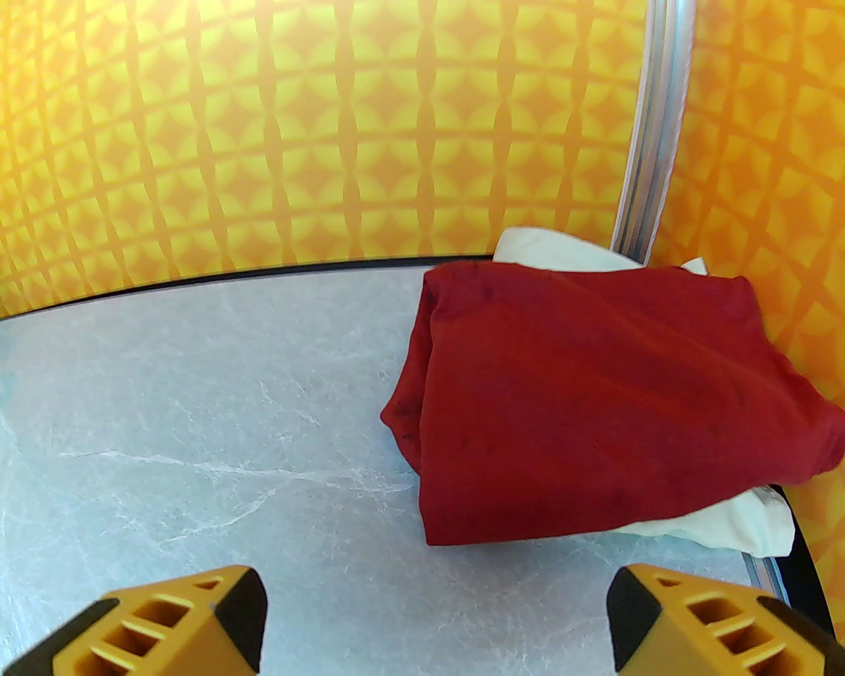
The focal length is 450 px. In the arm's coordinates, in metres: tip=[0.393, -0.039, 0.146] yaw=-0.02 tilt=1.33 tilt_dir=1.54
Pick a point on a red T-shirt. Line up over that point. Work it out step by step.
Red T-shirt: at (595, 404)
Spot straight below the gripper: (420, 667)
Offset right in the image ≈ 0.095 m
Offset up in the image ≈ 0.121 m
Image right, in the arm's axes = (cos(yaw), sin(yaw)) = (cos(-0.02), sin(-0.02)) = (1.000, -0.020)
Image up, in the arm's axes = (-sin(yaw), cos(yaw)) = (0.020, 1.000)
Move = offset right × image right + offset up × image up = 0.095 × (1.000, -0.020) + 0.121 × (0.020, 1.000) = (0.097, 0.119) m
New position = tip + move = (0.393, -0.039) + (0.097, 0.119) = (0.490, 0.080) m
Length of the move = √(0.097² + 0.119²) = 0.154 m
Lined up already (within 0.02 m)? 0.154 ≥ 0.02, so no
